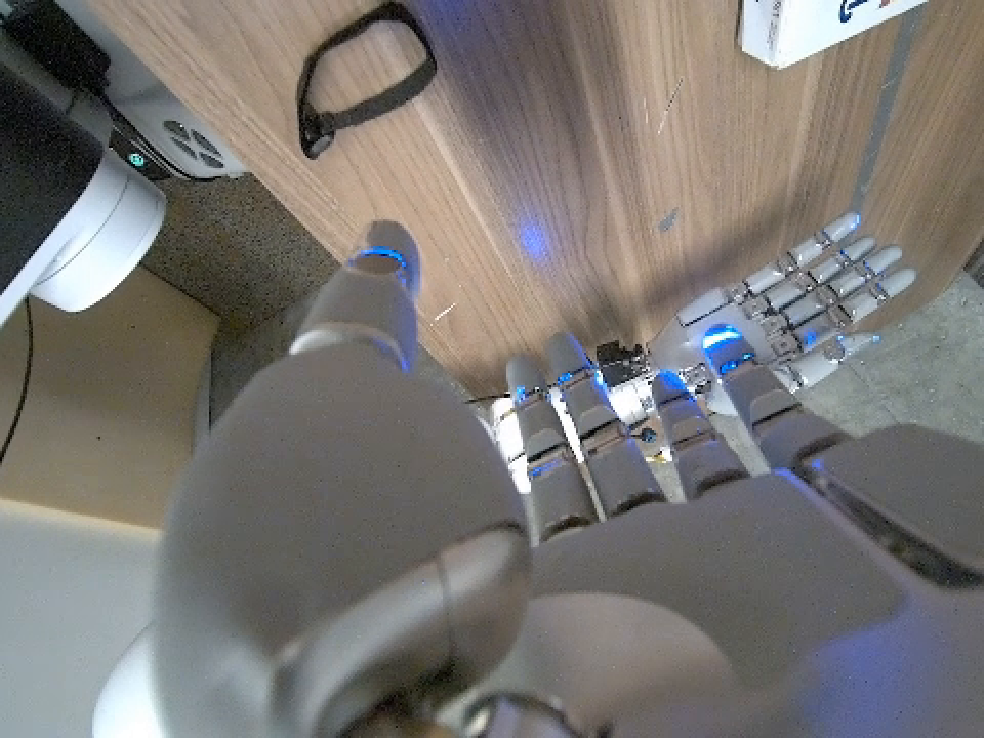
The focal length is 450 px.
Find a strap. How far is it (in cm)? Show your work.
Location: (322, 124)
Opposite edges: (298, 112), (426, 33)
Span in the image = sqrt((426 - 298)^2 + (112 - 33)^2) = 150 px
Real span ≈ 8.3 cm
Depth = focal length * real span / span in the image = 450 * 8.3 / 150 = 24.9 cm
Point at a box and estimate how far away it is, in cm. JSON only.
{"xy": [792, 29], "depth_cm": 28.2}
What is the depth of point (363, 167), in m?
0.303
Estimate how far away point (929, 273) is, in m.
0.696
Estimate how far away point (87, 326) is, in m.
1.016
